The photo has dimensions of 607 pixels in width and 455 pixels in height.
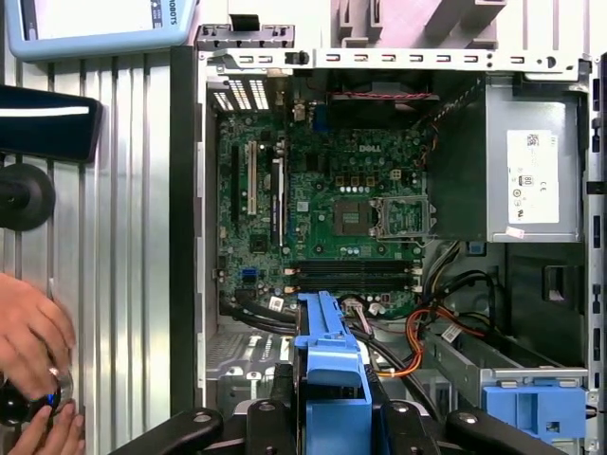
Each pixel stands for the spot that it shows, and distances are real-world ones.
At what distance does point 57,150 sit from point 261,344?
0.339 meters

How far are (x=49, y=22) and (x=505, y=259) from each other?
24.23 inches

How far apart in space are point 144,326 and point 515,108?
18.14 inches

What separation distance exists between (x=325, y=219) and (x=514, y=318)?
24.9 cm

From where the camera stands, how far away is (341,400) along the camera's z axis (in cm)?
11.6

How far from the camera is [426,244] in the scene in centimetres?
45.0

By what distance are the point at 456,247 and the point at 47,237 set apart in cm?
49.7

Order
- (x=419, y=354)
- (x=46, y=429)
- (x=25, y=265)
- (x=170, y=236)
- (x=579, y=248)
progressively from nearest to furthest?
(x=170, y=236), (x=579, y=248), (x=419, y=354), (x=46, y=429), (x=25, y=265)

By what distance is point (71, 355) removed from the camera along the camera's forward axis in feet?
1.511

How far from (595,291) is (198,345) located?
12.68 inches

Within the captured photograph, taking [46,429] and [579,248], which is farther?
[46,429]

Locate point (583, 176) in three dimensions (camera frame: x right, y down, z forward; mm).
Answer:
(230, -45, 305)

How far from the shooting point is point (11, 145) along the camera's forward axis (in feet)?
1.480

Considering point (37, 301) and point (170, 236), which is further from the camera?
point (37, 301)

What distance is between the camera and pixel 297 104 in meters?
0.417

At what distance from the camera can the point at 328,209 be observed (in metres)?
0.448

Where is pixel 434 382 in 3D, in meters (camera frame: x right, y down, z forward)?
(0.142, 0.163, 0.403)

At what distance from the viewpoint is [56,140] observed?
0.451 metres

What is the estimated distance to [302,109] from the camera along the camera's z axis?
424mm

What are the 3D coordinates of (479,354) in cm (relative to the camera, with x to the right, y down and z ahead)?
(18.9, 13.2, 40.0)

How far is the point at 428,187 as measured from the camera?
448mm

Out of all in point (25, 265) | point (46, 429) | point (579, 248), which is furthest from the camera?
point (25, 265)
